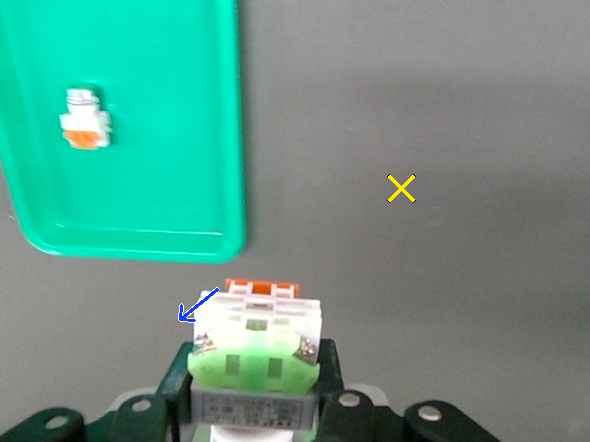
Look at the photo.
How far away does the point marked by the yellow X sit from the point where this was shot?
20.0 inches
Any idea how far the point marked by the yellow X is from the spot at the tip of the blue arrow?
13.3 inches
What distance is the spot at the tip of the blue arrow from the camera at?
24.3 inches
